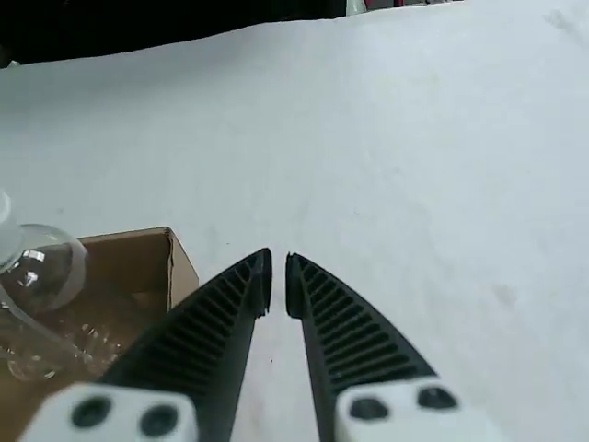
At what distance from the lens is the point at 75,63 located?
0.446 m

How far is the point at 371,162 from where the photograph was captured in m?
0.308

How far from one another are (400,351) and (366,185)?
0.688 feet

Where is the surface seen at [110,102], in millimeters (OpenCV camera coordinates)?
(-182, -112, 392)

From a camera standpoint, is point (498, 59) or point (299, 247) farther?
point (498, 59)

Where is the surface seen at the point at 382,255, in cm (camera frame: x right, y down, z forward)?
(4.8, 2.1, 25.4)

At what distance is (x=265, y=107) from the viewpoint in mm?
365

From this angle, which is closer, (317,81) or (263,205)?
(263,205)

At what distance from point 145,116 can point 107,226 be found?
126 millimetres

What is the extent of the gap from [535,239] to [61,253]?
249mm

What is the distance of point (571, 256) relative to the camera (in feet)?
0.792

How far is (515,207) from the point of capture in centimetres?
26.8

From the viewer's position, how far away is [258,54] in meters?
0.419

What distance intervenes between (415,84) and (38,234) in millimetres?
313

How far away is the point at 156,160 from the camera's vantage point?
33.2 centimetres

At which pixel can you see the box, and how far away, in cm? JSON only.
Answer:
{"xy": [139, 263], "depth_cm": 21.6}

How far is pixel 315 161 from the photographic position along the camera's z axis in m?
0.315
